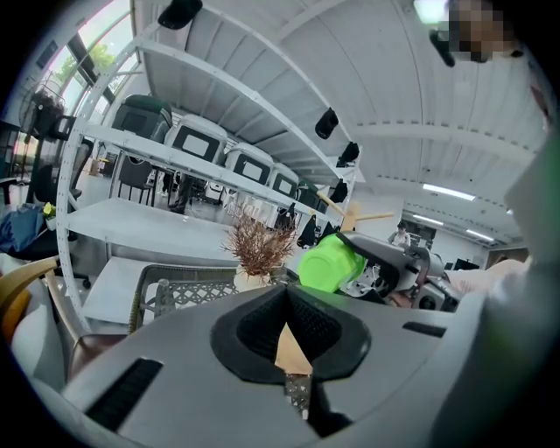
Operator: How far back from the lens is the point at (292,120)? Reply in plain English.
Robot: The point at (292,120) is at a depth of 112.6 centimeters.
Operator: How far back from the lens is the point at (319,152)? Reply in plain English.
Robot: The point at (319,152) is at a depth of 88.2 centimeters.
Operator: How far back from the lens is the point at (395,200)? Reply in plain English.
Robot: The point at (395,200) is at a depth of 341.8 centimeters.
